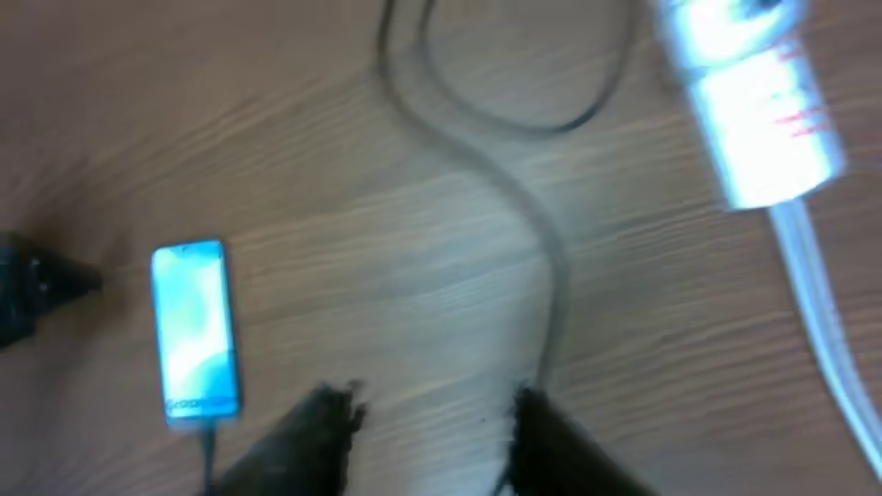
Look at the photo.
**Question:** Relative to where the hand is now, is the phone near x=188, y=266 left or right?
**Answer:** left

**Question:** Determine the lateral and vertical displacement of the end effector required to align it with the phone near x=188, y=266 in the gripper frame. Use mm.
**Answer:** left 228 millimetres, down 113 millimetres

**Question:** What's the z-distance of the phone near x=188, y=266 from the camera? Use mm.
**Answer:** 403 millimetres

